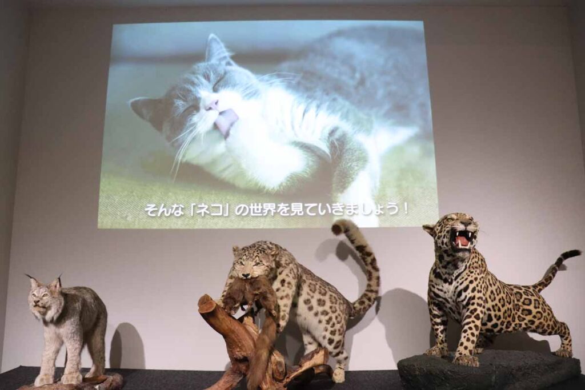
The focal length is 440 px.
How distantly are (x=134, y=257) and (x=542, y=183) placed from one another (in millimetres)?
3082

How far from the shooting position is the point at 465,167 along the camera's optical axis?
332cm

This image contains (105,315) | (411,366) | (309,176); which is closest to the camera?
(411,366)

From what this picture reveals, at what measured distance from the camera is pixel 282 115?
341 cm

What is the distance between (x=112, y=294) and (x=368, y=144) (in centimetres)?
219

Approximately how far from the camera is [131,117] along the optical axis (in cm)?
345

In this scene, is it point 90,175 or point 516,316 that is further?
point 90,175

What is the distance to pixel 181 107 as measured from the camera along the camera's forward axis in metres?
3.45

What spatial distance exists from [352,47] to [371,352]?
232 centimetres

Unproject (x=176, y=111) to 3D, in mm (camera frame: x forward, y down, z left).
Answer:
(3449, -659, 908)

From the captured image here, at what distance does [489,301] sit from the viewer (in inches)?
98.0

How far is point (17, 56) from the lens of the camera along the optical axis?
3.47 metres

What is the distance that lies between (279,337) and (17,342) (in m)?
1.89

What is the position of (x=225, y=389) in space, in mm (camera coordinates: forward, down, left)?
(2186, 966, 334)

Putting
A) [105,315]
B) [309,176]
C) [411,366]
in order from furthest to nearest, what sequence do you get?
[309,176]
[105,315]
[411,366]

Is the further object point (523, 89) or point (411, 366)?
point (523, 89)

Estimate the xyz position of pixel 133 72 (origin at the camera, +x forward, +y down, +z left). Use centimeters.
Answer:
(353, -99, 128)

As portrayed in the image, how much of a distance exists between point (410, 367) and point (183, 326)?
1616 millimetres

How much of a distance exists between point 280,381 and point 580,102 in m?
3.04

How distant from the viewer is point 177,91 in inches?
137

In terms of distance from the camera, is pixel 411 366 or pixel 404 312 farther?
pixel 404 312

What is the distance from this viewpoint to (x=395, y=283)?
3139 mm

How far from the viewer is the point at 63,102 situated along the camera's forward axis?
137 inches
